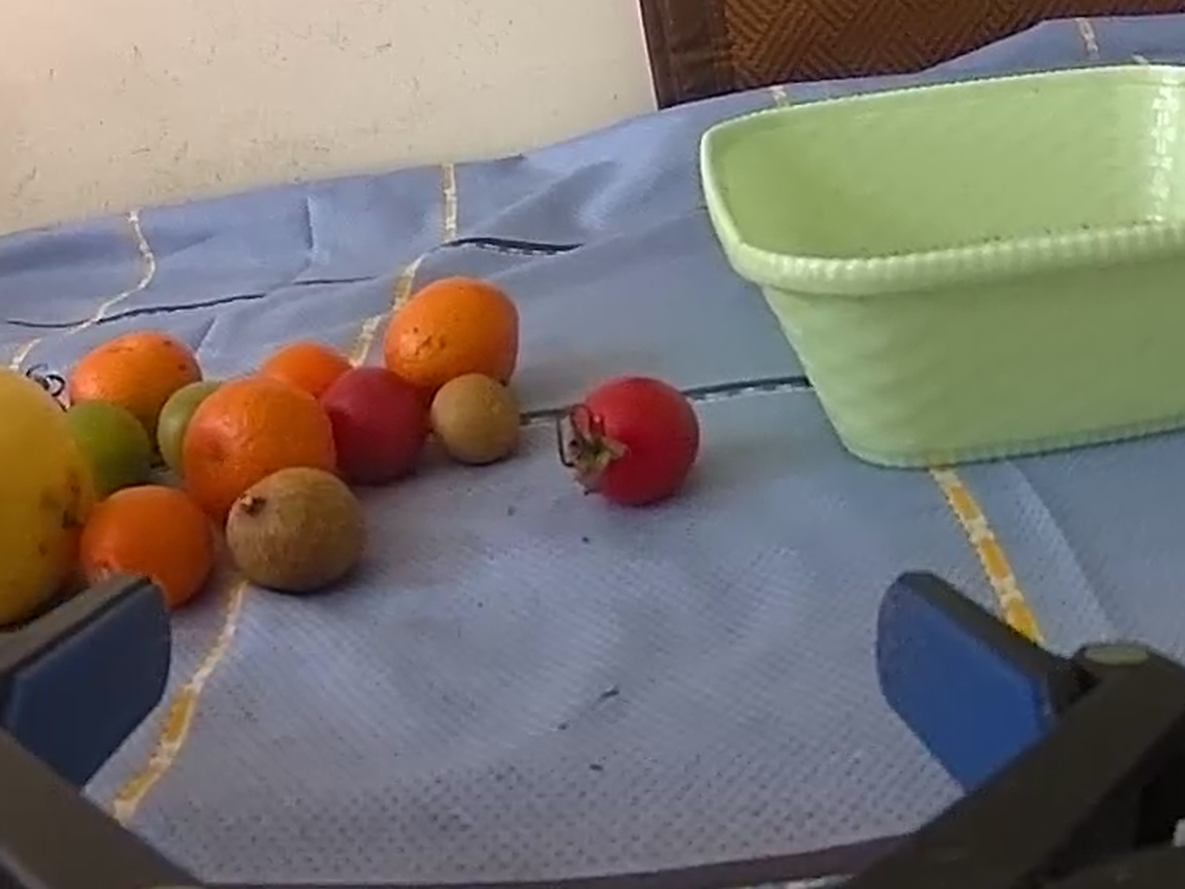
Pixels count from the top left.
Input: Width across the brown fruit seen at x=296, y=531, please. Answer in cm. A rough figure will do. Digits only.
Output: 3
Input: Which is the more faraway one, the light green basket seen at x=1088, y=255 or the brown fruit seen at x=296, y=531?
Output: brown fruit
